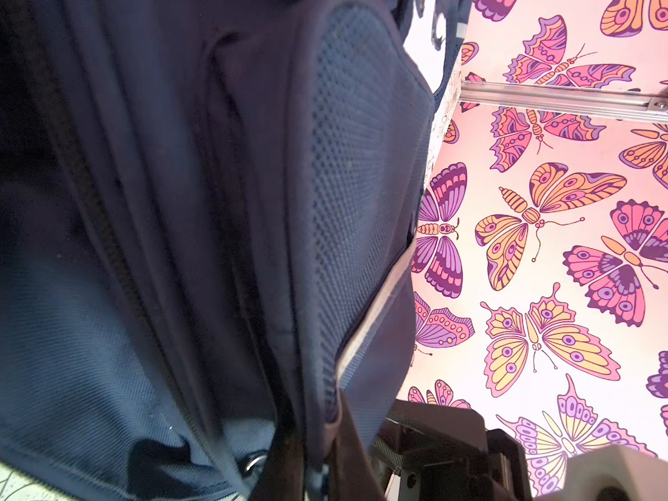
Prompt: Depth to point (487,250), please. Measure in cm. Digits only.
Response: 70

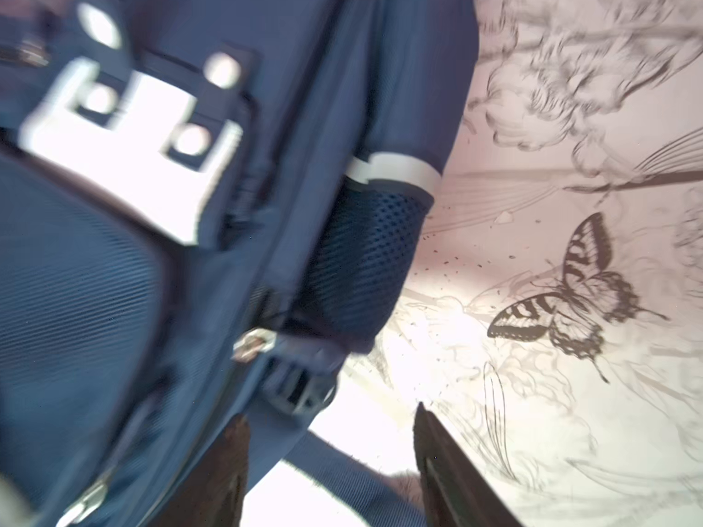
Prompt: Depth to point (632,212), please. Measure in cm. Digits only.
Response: 19

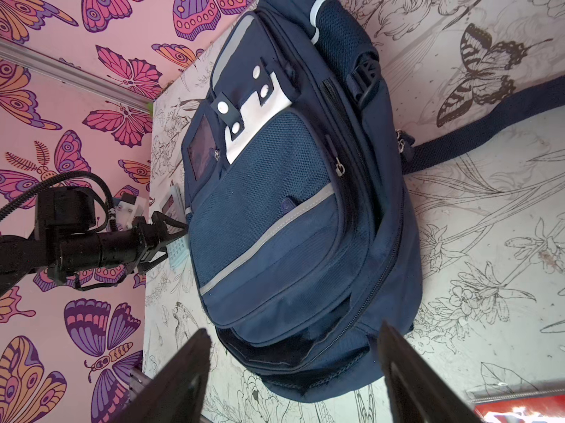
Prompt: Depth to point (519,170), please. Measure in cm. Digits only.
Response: 19

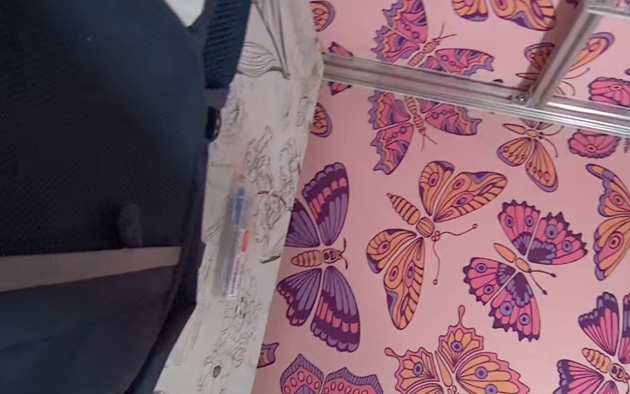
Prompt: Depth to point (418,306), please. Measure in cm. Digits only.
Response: 72

